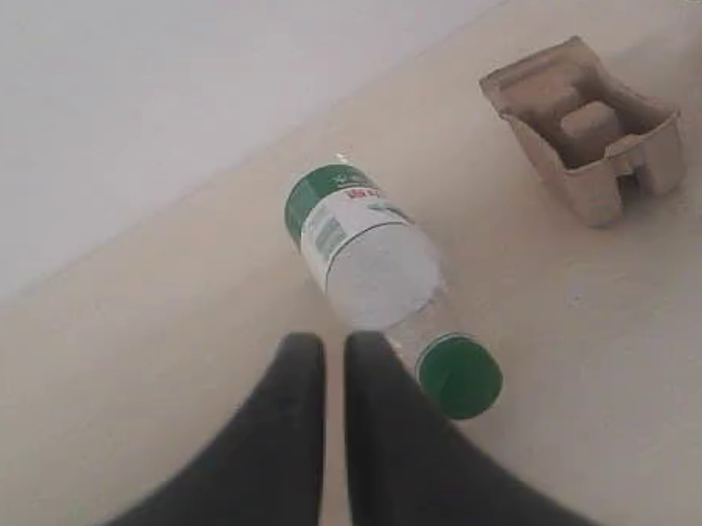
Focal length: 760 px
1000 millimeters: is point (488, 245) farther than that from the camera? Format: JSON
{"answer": false}

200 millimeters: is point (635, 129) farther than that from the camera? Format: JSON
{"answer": true}

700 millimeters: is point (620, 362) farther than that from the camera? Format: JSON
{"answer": false}

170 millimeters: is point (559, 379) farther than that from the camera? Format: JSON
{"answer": true}

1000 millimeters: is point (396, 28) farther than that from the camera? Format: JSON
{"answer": false}

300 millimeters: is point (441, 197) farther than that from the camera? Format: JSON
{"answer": true}

